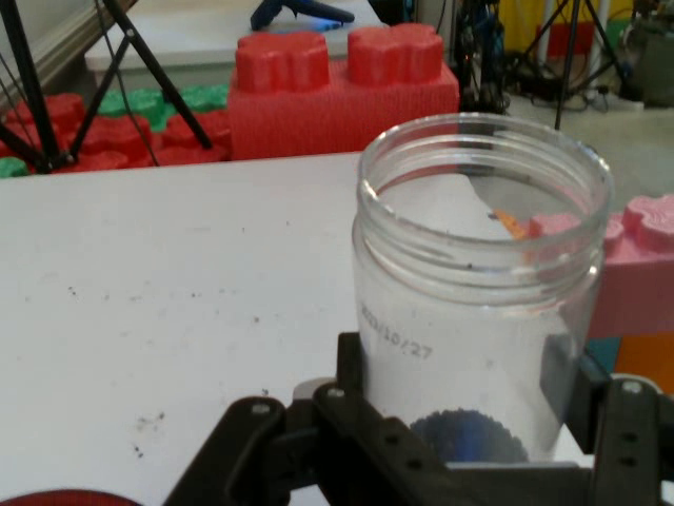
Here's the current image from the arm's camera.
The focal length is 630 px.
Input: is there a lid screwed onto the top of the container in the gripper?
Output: no, the top is open
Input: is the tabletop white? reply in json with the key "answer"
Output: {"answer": "yes"}
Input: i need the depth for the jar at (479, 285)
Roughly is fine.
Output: 13 cm
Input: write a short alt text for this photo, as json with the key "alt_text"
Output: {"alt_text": "a clear, open jar held in a black gripper over a white table, with big toy-like blocks behind it"}
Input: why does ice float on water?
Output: ice is less dense than liquid water, so it floats.
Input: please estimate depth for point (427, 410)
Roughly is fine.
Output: 15 cm
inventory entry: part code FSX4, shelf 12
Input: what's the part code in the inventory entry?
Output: FSX4
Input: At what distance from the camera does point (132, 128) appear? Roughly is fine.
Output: 105 cm
